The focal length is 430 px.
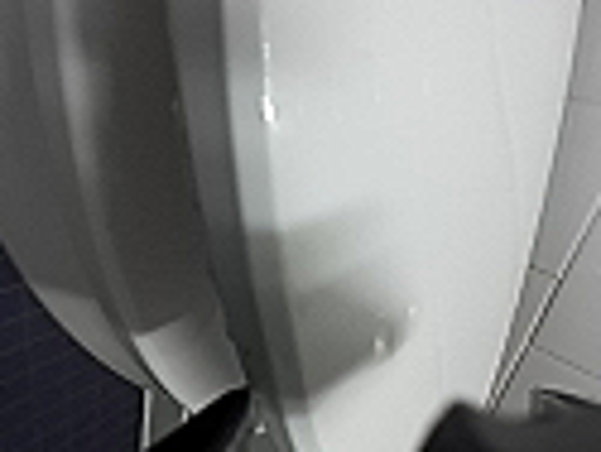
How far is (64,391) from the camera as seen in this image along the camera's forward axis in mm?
708

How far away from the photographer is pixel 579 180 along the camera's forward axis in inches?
15.02

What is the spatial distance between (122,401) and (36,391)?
194mm

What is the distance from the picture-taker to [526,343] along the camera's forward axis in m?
0.434

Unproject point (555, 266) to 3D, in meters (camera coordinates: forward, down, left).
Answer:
(0.405, 0.039, -0.245)

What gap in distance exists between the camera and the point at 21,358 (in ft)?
2.058

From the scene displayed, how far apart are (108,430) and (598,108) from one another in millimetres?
917

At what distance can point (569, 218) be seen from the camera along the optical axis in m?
0.391

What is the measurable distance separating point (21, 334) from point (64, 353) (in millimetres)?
89

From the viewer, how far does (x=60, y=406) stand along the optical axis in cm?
71.1

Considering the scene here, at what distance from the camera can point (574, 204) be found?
0.386m

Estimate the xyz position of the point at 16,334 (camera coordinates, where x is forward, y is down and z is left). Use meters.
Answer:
(0.607, 0.152, 0.397)

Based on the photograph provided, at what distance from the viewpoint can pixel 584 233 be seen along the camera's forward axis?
0.386 metres

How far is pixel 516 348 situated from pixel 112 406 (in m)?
0.722

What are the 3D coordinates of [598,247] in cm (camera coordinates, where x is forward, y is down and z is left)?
(38.1, 2.0, -27.0)

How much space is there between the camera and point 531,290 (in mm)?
425
